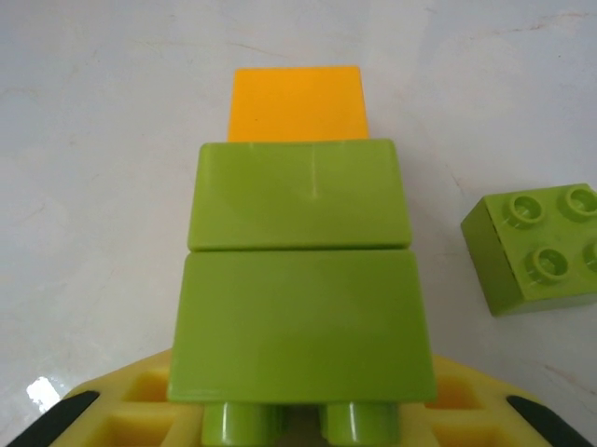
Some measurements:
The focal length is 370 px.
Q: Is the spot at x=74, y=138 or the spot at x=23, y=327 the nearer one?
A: The spot at x=23, y=327.
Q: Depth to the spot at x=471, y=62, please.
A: 15.7 cm.
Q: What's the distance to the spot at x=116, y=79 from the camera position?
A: 15.9 cm.
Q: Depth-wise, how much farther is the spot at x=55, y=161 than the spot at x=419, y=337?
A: 8.7 cm.
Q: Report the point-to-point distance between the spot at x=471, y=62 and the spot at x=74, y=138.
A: 16.8 cm.
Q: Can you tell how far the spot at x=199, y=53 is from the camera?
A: 16.5 cm.
